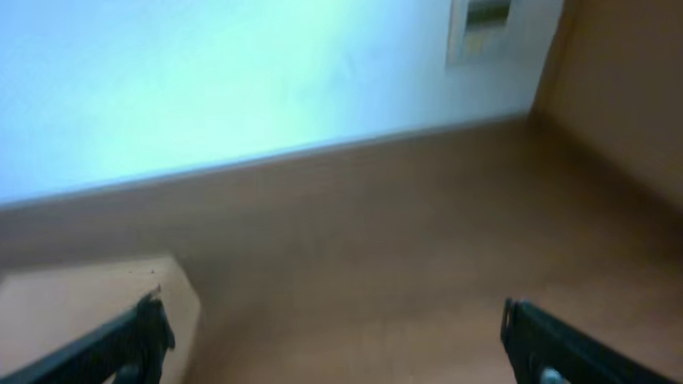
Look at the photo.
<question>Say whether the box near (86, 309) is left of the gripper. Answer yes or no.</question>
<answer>Yes</answer>
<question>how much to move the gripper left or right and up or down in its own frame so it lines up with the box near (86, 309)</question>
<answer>0.256 meters left, 0.183 meters down</answer>
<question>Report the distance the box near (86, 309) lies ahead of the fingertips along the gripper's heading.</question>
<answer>0.192 meters</answer>
